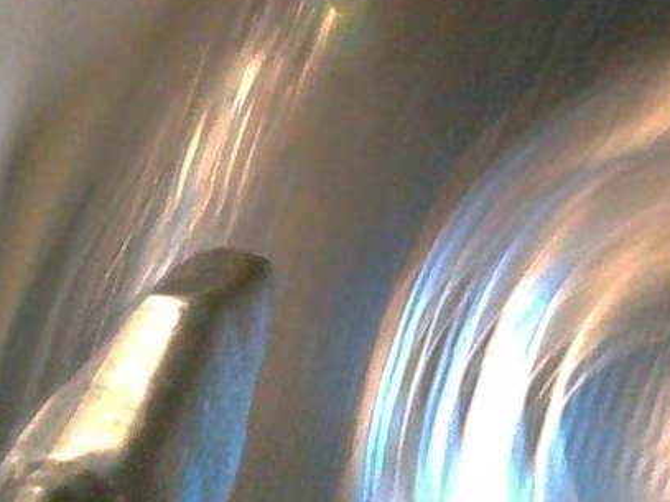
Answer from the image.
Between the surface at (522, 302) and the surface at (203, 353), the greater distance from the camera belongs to the surface at (522, 302).
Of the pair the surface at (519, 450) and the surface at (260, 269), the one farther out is the surface at (519, 450).
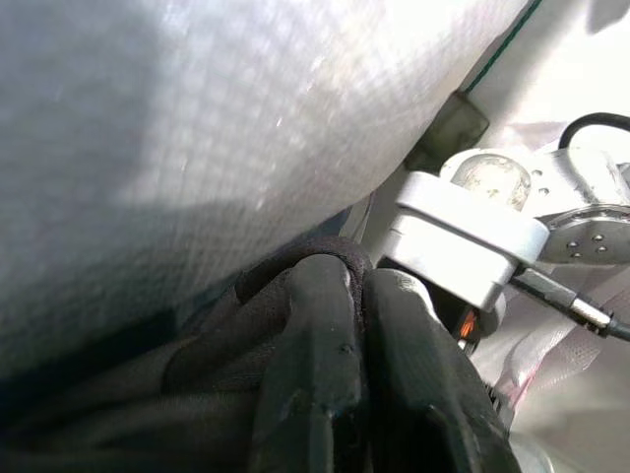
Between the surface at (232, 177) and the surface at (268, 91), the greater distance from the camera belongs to the surface at (232, 177).
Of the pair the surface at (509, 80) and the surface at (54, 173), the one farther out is the surface at (509, 80).
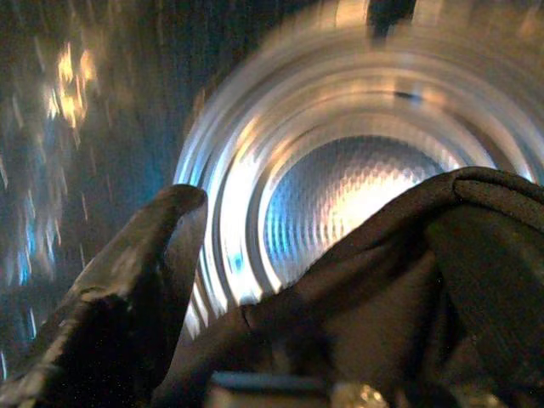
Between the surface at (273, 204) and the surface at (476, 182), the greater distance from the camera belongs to the surface at (273, 204).
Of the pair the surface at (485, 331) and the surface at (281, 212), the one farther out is the surface at (281, 212).
